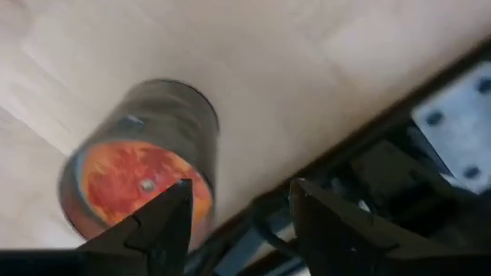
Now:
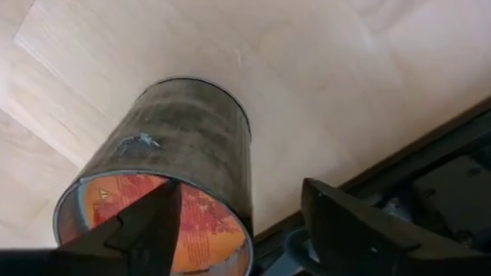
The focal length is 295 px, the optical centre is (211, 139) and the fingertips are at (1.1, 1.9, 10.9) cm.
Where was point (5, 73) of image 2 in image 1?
[8, 75]
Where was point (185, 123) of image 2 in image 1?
[165, 110]
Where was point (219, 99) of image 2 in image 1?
[192, 96]
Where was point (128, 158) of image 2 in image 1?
[120, 131]
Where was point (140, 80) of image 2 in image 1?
[128, 83]
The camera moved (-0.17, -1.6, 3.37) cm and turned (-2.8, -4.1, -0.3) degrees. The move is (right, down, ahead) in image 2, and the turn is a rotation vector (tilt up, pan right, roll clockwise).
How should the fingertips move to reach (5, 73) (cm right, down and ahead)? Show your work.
In image 1: (8, 75)
Lens distortion: small
Corrected for the turn = (8, 75) rotated by (2.8, 4.1, 0.3) degrees = (36, 62)
Parallax in x = 36 - 5 = 31 px
Pixels from centre = 36 - 211 = -175 px
Depth = (focal length * move right - pixels from centre * move ahead) / parallax = (295 * (-0.17) - (-175) * 3.37) / 31 = (-50.15 - (-589.75)) / 31 = 539.6 / 31 = 17.4 cm
Right of the camera: about -12.3 cm
Down from the camera: about -4.0 cm
From the fingertips = (right, down, depth) - fingertips = (-12.3, -4.0, 17.4) - (1.1, 1.9, 10.9) = (-13.4, -5.9, 6.5) cm
Between the fingers? no
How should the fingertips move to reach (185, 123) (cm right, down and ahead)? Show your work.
In image 1: (165, 110)
Lens distortion: small
Corrected for the turn = (165, 110) rotated by (2.8, 4.1, 0.3) degrees = (186, 95)
Parallax in y = 95 - 123 = -28 px
Pixels from centre = 95 - 139 = -44 px
Depth = (focal length * move down - pixels from centre * move ahead) / parallax = (295 * (-1.6) - (-44) * 3.37) / (-28) = (-472 - (-148.28)) / (-28) = -323.72 / (-28) = 11.6 cm
Right of the camera = (x - centre x) * depth / focal length = (185 - 211) * 11.6 / 295 = -1.0 cm
Down from the camera = (y - centre y) * depth / focal length = (123 - 139) * 11.6 / 295 = -0.6 cm
From the fingertips = (right, down, depth) - fingertips = (-1.0, -0.6, 11.6) - (1.1, 1.9, 10.9) = (-2.1, -2.5, 0.7) cm
Between the fingers? no
